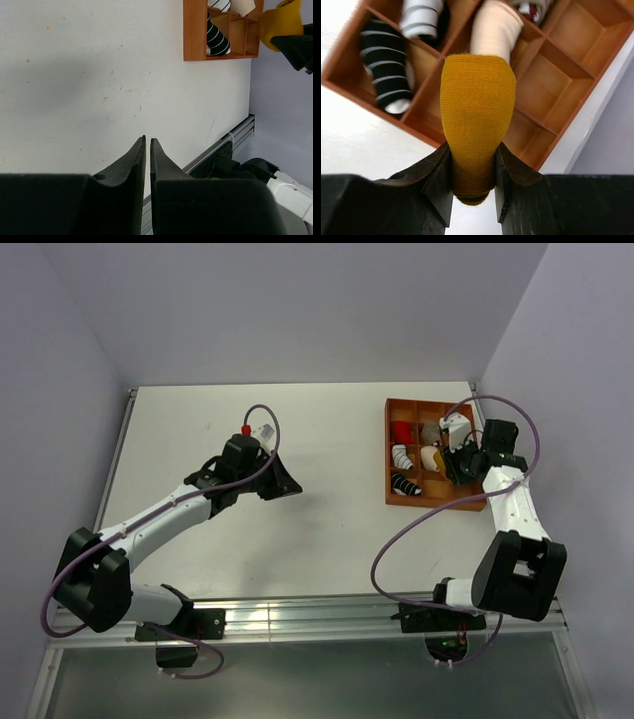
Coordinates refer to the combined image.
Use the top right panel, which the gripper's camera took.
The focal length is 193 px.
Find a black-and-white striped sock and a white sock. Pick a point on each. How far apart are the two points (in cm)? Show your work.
Black-and-white striped sock: at (387, 74), depth ≈ 19.8 cm
White sock: at (495, 29), depth ≈ 20.0 cm
Gap in the image plane ≈ 12.1 cm
Depth gap = 20.0 − 19.8 = 0.2 cm
Straight-line distance = √(gap in the image plane² + depth gap²) = √(12.1² + 0.2²) = 12.1 cm
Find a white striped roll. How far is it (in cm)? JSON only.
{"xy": [421, 15], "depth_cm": 18.4}
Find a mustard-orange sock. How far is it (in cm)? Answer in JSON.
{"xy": [475, 113], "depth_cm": 10.1}
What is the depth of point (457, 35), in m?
0.201
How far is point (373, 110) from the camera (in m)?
0.203
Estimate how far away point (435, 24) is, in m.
0.195
